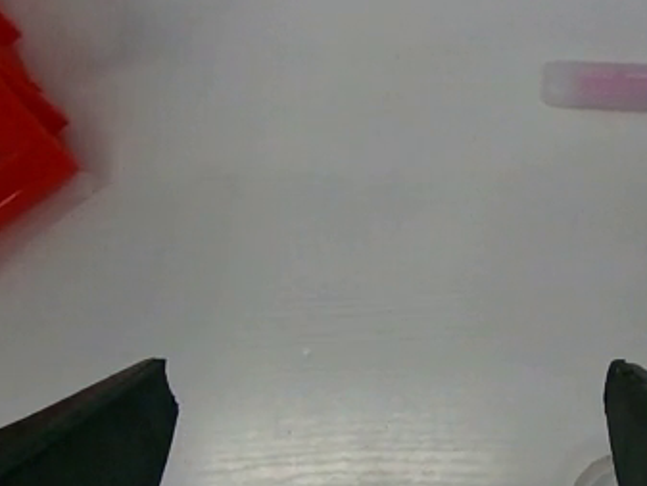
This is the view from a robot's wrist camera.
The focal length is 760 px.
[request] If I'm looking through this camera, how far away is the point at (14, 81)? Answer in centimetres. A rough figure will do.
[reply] 45 centimetres
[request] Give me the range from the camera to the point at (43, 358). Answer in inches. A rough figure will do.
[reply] 18 inches
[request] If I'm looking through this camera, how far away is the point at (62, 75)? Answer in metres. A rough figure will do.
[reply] 0.52 metres
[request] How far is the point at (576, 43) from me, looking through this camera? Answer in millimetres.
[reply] 400 millimetres
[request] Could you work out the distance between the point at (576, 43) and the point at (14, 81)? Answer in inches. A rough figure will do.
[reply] 12 inches
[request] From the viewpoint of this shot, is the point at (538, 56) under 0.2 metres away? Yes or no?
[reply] no
